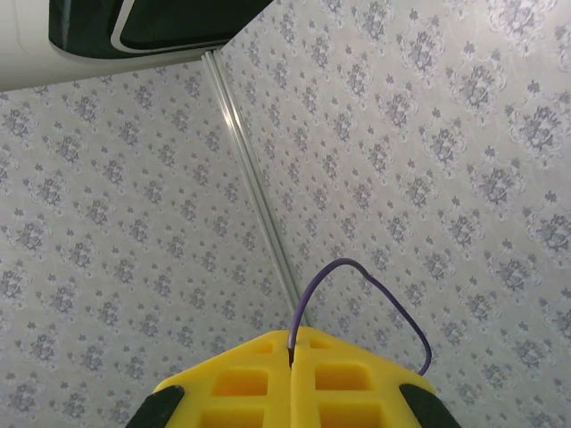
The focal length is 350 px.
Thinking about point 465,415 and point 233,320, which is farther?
point 233,320

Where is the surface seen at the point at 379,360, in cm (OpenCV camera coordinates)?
(1.9, 3.1, 7.2)

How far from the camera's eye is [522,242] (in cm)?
45.3

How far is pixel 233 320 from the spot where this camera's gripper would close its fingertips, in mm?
799

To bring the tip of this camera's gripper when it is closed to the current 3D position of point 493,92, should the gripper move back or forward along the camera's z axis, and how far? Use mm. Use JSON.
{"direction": "forward", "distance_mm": 322}

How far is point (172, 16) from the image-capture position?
3188 mm

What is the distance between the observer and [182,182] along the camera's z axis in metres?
0.784

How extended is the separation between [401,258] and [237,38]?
0.560m

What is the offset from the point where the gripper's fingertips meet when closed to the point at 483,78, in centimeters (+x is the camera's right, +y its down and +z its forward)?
(23.7, -20.1, 32.5)

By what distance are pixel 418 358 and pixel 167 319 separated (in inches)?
20.88

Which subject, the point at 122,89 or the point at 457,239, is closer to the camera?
the point at 457,239

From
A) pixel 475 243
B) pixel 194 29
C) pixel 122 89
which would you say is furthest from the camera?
pixel 194 29

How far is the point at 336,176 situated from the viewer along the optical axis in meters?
0.670

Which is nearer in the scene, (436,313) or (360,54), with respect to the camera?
(360,54)

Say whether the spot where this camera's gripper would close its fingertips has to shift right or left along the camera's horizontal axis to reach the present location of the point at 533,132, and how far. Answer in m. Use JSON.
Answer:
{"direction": "right", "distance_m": 0.284}

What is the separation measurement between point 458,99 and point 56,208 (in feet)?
2.275

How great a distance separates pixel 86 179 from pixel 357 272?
57.4 cm

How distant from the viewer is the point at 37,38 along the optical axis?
270.0cm

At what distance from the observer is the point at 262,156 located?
2.746 feet

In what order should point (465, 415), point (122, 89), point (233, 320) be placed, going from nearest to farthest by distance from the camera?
point (465, 415) → point (122, 89) → point (233, 320)

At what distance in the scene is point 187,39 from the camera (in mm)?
3306

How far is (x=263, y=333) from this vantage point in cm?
89.7

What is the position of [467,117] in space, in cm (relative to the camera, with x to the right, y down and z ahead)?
(23.5, -12.6, 44.8)

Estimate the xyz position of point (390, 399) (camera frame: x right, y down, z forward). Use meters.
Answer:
(0.018, 0.031, 0.059)

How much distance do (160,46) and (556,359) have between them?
12.000 feet

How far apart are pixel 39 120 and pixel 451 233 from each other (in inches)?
29.07

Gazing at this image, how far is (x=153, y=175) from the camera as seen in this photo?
748mm
